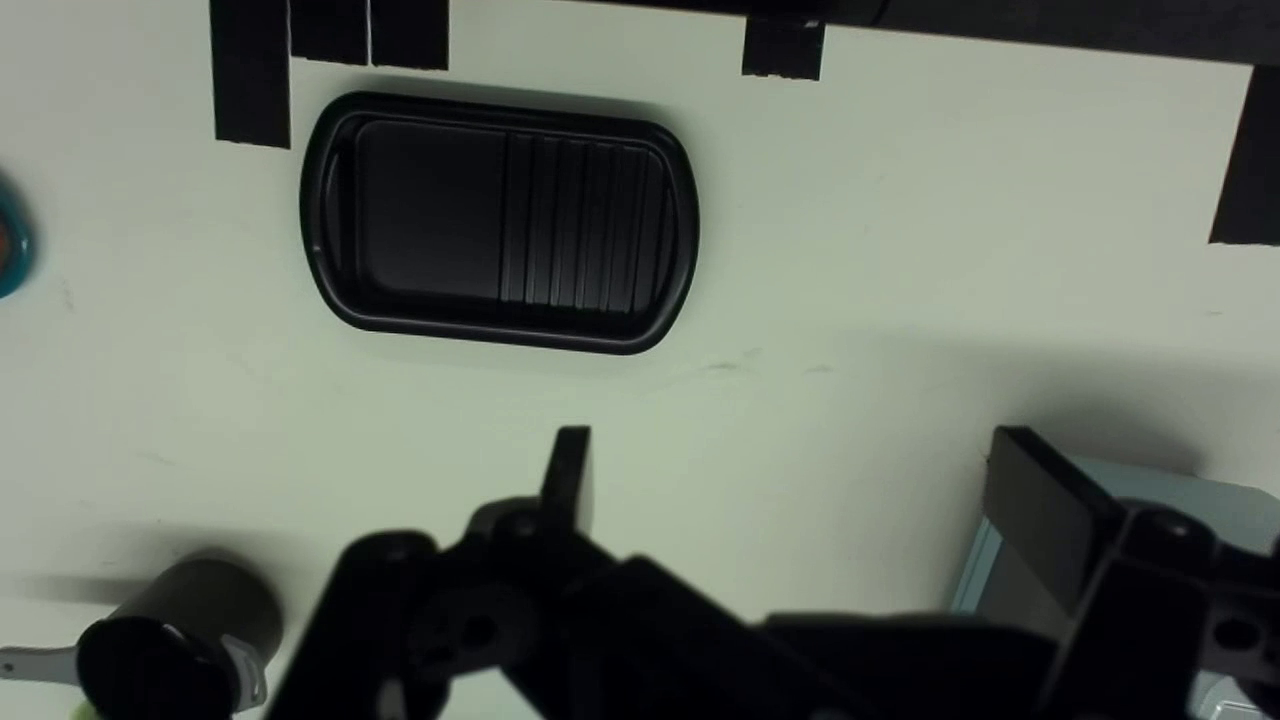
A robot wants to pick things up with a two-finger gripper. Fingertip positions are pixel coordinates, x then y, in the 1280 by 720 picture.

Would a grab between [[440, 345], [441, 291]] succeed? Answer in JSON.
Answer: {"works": true}

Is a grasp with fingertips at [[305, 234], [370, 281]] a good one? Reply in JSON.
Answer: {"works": false, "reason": "slips"}

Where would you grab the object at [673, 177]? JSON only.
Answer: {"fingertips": [[500, 351], [502, 297]]}

